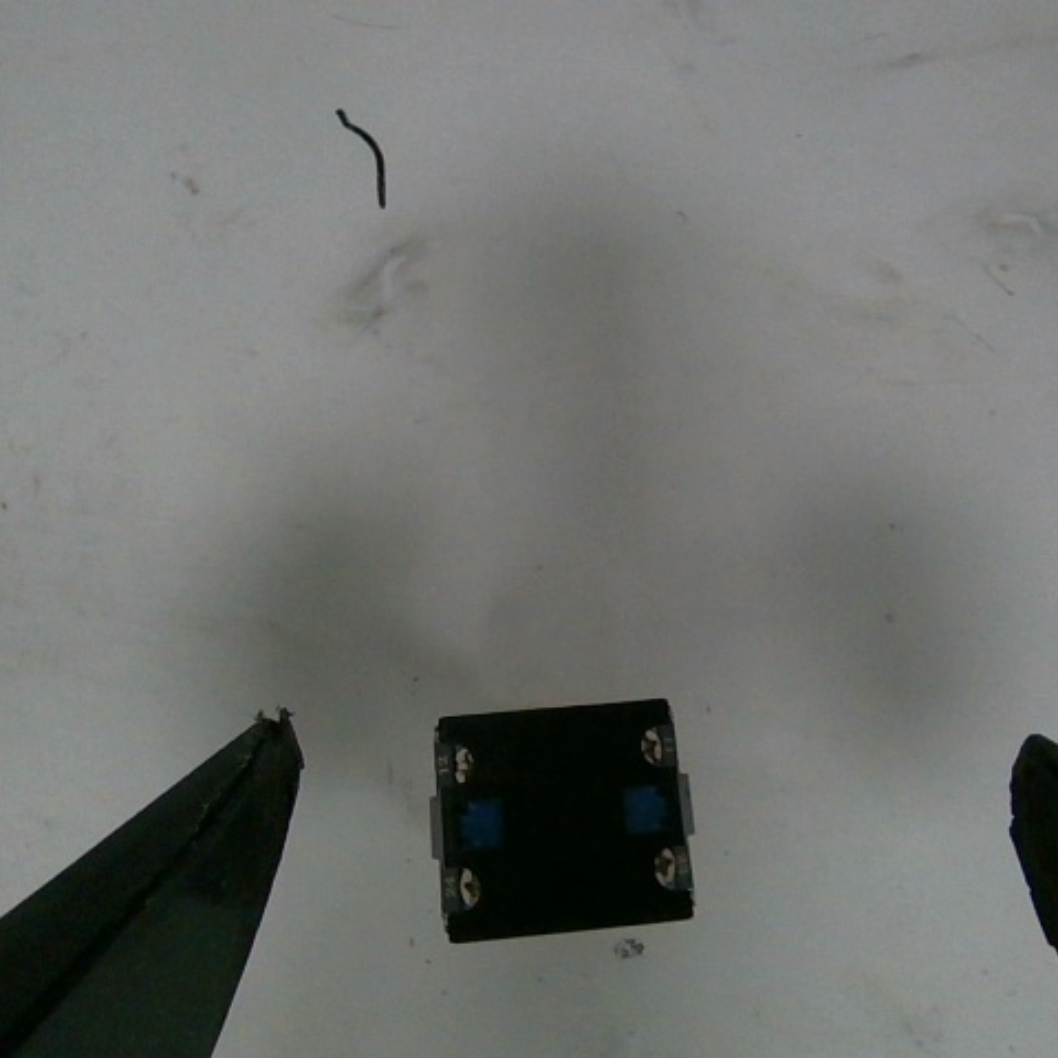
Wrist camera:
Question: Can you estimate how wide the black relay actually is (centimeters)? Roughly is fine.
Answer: 3 cm.

